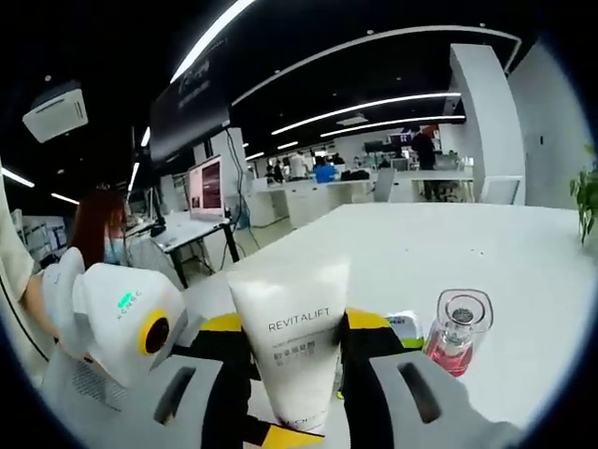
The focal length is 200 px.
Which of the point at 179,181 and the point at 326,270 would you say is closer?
the point at 326,270

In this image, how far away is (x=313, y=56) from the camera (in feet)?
6.703

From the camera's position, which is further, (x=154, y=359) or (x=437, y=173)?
(x=437, y=173)

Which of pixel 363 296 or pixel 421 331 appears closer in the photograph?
pixel 421 331

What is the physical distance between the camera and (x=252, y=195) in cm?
362.1

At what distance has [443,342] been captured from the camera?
78 mm

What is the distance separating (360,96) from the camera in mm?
3568

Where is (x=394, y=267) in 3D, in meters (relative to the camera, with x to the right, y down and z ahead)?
(0.231, 0.100, 0.415)

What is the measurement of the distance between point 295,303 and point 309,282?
0.012 meters

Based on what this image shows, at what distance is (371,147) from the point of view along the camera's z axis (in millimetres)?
4912

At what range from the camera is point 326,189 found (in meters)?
2.583

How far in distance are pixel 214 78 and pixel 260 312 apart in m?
0.693

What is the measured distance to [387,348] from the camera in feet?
0.220

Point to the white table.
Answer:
(486,270)

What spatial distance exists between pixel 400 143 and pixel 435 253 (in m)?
4.792

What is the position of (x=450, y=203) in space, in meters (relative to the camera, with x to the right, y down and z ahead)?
(0.779, -0.110, 0.769)

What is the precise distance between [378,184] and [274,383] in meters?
2.248

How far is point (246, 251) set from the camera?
2718 mm
